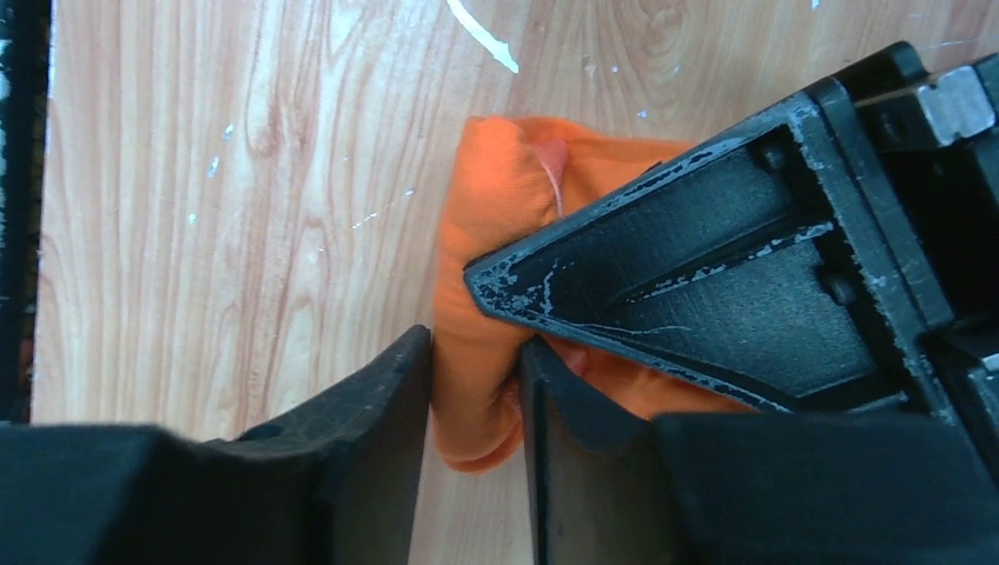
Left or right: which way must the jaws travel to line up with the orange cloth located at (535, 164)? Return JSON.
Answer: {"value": "right"}
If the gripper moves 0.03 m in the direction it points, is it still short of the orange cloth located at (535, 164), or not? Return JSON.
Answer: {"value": false}
